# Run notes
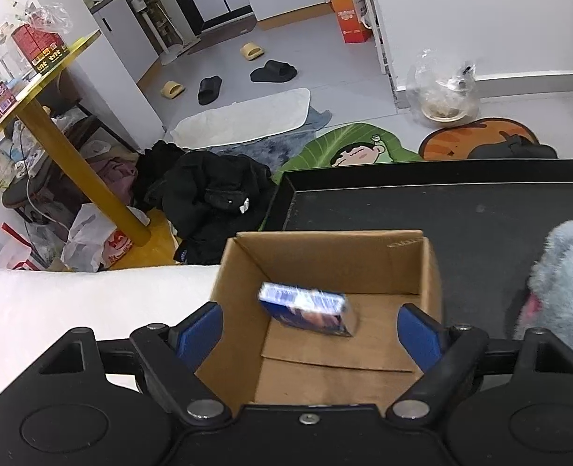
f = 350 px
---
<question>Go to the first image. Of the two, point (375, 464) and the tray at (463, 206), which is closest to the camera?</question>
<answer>Point (375, 464), by the look of it.</answer>
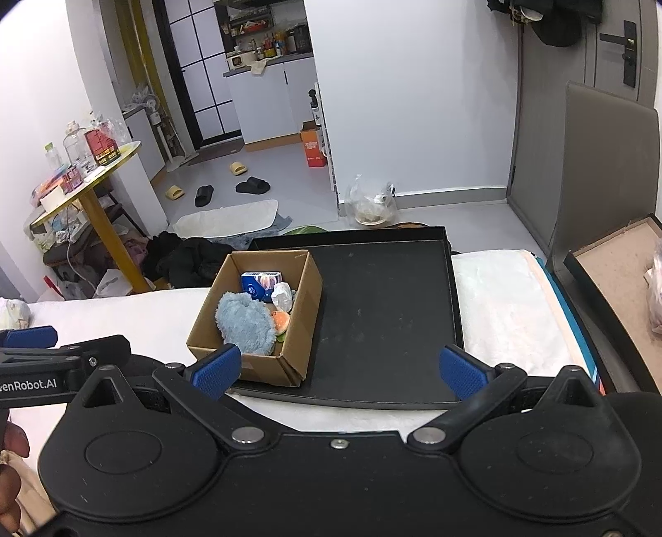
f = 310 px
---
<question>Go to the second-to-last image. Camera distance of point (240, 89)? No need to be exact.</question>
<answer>It's 163 cm away.</answer>
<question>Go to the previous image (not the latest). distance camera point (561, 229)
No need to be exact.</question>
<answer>I'd say 19 cm.</answer>
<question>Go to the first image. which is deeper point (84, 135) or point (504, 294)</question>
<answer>Point (84, 135) sits farther back.</answer>
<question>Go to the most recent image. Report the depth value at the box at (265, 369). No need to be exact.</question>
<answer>It's about 38 cm away.</answer>
